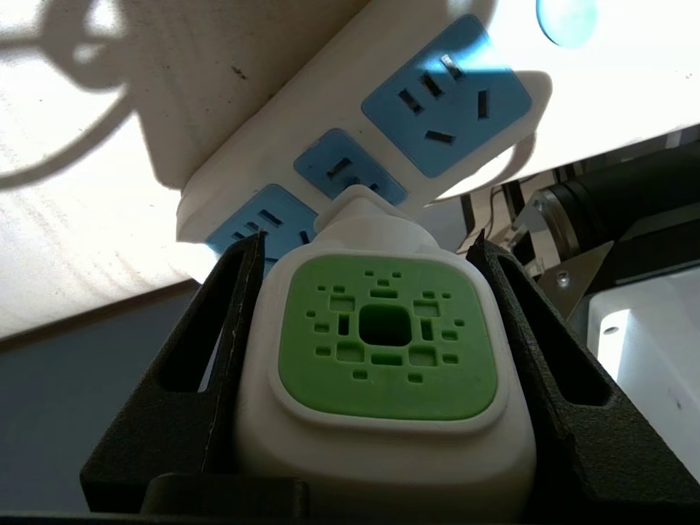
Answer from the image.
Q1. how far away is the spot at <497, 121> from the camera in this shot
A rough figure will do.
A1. Close to 137 millimeters.

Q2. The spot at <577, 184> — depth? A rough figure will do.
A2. 448 millimeters, roughly.

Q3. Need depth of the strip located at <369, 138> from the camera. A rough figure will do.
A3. About 136 millimeters from the camera.

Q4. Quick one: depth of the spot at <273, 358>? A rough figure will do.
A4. That's 75 millimeters.

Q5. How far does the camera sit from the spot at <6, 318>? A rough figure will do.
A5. The spot at <6, 318> sits about 219 millimeters away.

